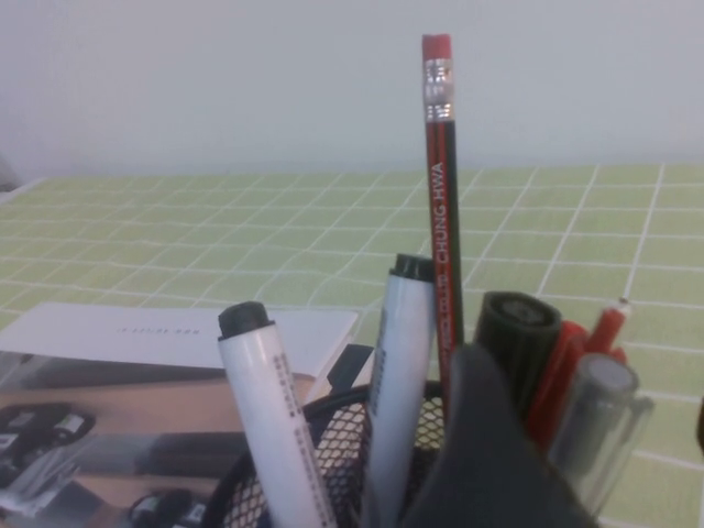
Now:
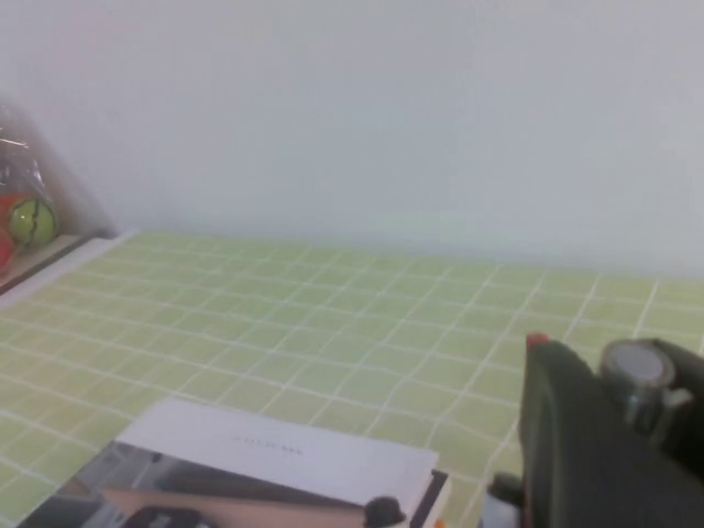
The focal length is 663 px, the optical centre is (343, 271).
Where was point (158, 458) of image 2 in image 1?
[28, 358]
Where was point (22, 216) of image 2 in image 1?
out of view
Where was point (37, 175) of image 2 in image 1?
out of view
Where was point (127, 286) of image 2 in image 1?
[27, 228]
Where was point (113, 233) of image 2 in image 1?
[17, 185]
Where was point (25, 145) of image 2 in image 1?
out of view
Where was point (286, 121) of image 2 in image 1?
[191, 27]
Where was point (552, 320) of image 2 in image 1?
[489, 212]
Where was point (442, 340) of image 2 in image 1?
[372, 240]
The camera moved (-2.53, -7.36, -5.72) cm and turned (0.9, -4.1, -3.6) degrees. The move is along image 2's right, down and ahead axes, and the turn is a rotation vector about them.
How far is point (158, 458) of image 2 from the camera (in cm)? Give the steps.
Match in image 1: (28, 358)
Lens distortion: small
With the camera's turn undone = (28, 358) rotated by (-0.9, 4.1, 3.6) degrees = (79, 348)
Shift in y = 348 - 458 = -110 px
Pixels from centre = 348 - 271 = 77 px
Depth = (focal length * move down - pixels from centre * move ahead) / shift = (663 * (-7.36) - 77 * (-5.72)) / (-110) = (-4879.68 - (-440.44)) / (-110) = -4439.24 / (-110) = 40.4 cm
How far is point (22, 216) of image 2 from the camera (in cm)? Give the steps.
Match in image 1: out of view, so can't triangulate
Depth: about 99.4 cm
